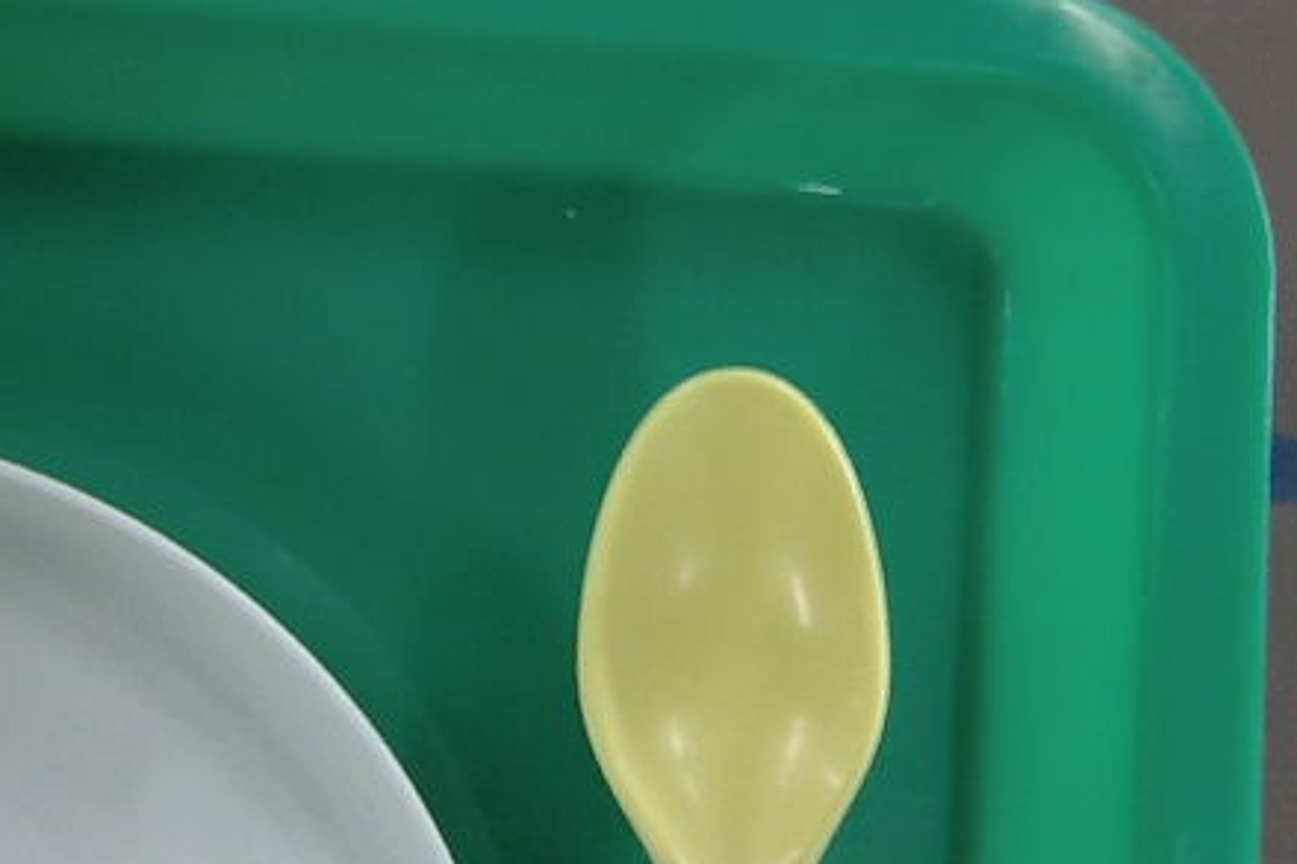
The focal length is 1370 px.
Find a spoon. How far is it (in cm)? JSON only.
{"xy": [735, 626], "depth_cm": 15.4}
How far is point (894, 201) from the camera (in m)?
0.186
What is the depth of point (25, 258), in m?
0.176
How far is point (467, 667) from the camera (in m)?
0.179
